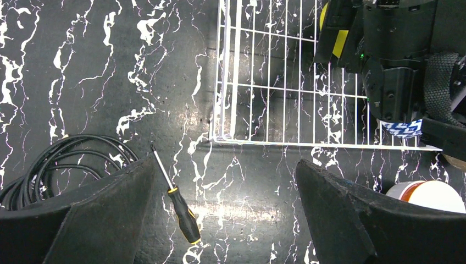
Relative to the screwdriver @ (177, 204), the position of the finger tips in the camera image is higher.
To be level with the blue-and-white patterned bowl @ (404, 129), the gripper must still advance 7 inches.
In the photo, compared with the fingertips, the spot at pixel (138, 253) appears lower.
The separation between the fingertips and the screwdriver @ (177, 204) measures 9 inches.
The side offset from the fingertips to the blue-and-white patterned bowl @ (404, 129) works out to 11 inches right.
